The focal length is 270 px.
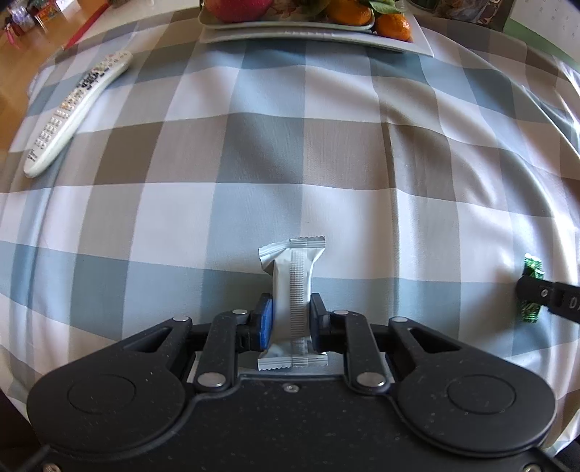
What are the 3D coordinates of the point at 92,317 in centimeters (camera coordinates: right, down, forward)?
(-15.9, 6.4, 16.4)

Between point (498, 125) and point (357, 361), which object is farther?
point (498, 125)

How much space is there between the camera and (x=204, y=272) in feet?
0.57

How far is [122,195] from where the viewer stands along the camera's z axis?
18.9 centimetres

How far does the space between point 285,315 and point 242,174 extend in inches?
4.20

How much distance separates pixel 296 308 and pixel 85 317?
17.4cm

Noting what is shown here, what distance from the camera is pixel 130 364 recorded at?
0.192 feet

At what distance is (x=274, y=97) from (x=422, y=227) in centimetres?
15.8

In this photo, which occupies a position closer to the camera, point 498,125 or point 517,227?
point 517,227

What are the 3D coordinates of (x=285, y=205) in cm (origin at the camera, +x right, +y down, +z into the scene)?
(-0.5, -2.1, 18.4)

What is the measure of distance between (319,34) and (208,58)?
0.11 meters

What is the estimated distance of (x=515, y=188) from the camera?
18.7 cm

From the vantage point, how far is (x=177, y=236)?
180mm

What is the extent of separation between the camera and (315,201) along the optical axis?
0.18 meters

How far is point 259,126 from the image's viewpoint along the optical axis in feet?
0.66

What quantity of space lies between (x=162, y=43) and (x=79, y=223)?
0.23 m

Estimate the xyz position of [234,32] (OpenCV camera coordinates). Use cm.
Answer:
(-5.9, -20.5, 20.9)

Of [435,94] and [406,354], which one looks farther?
[435,94]

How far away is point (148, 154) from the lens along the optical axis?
198 millimetres

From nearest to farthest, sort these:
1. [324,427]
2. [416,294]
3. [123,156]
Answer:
[324,427]
[416,294]
[123,156]

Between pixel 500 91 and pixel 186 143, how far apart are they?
0.34 meters

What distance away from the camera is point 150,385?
5.2 cm

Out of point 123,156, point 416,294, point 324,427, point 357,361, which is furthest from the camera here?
point 123,156
